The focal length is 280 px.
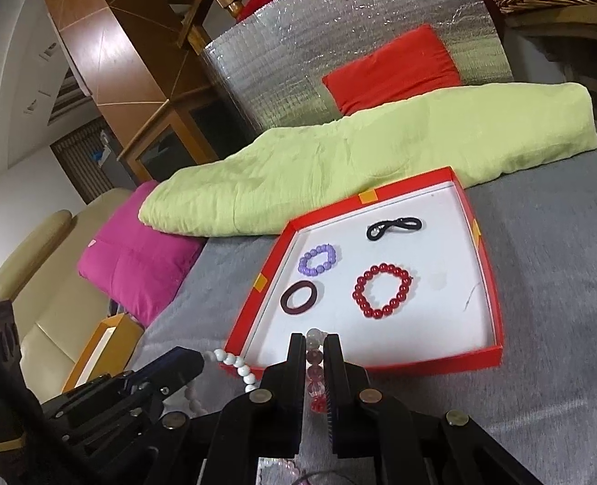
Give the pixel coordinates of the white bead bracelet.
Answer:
[234,362]

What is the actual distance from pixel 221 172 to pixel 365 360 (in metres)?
0.500

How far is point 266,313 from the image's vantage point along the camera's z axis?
339mm

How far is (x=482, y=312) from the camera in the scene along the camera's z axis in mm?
185

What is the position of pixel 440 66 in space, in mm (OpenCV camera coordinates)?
(396, -518, 618)

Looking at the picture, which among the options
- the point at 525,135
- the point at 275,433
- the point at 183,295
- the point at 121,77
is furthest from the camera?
the point at 121,77

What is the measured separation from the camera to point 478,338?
0.172m

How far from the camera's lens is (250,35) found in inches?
31.34

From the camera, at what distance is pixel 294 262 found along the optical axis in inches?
15.71

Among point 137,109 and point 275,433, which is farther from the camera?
point 137,109

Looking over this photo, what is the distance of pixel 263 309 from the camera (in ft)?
1.137

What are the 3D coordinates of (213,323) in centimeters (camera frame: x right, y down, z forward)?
(-12.8, 11.9, 39.2)

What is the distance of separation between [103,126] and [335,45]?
445.1cm

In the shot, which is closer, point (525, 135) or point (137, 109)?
point (525, 135)

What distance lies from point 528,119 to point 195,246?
2.228ft

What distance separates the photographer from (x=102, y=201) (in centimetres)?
96.8

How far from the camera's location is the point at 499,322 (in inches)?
5.74

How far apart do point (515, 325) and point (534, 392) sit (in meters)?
0.060
